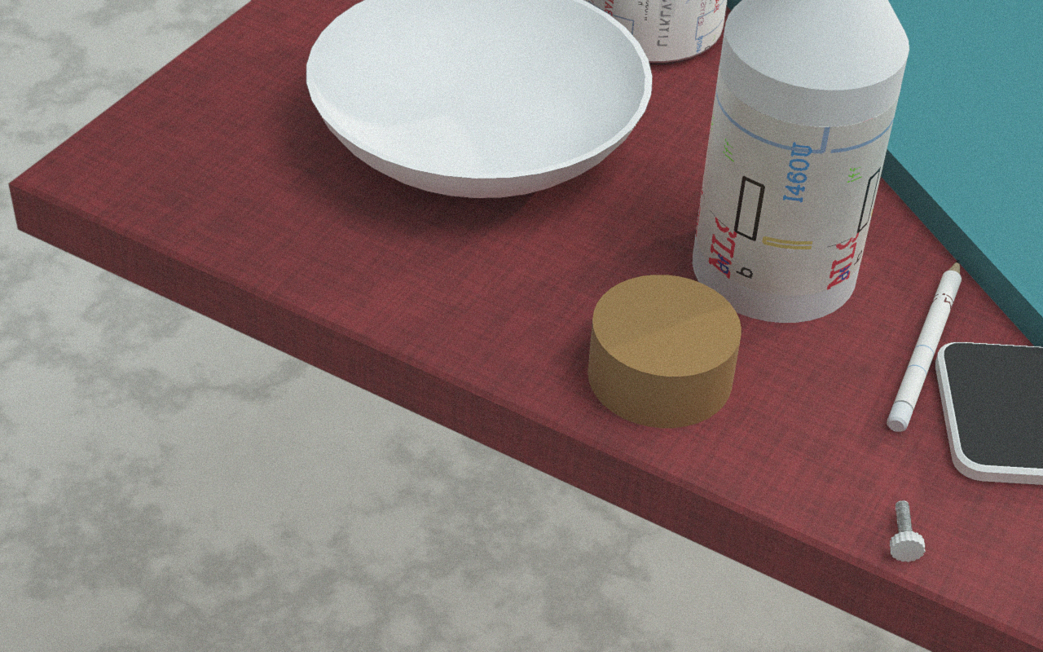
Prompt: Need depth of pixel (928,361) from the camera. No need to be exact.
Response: From where the picture was taken, pixel (928,361) is about 69 centimeters away.

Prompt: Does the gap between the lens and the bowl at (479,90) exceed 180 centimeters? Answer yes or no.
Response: No

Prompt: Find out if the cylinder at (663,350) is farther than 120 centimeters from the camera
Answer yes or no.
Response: No

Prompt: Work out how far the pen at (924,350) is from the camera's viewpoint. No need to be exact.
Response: In camera coordinates, the pen at (924,350) has a depth of 69 centimeters.

